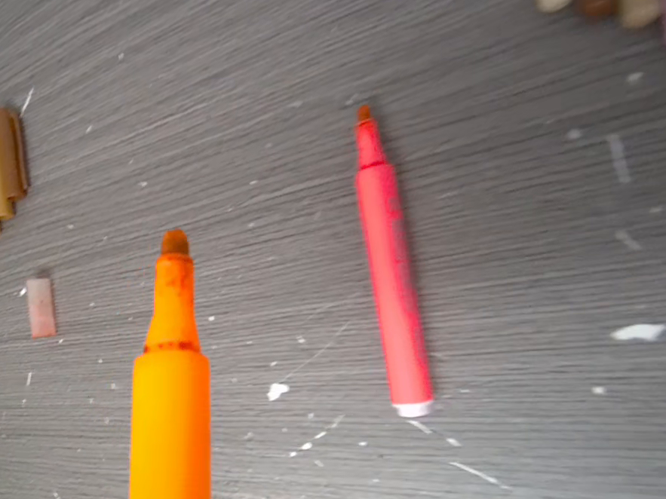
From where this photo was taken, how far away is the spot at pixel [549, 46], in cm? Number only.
22.9

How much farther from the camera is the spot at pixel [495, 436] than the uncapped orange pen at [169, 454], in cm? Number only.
14.7

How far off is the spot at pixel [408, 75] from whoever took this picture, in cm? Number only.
24.3

